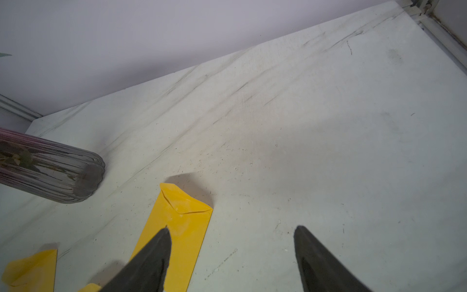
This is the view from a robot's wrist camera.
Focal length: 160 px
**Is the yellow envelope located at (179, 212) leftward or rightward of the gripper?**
left

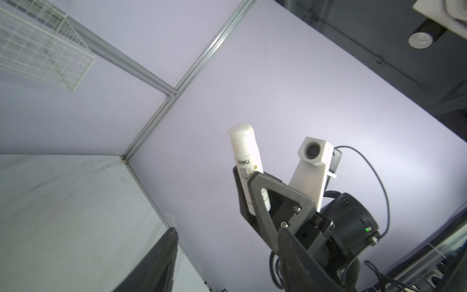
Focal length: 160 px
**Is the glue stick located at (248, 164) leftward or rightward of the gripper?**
right

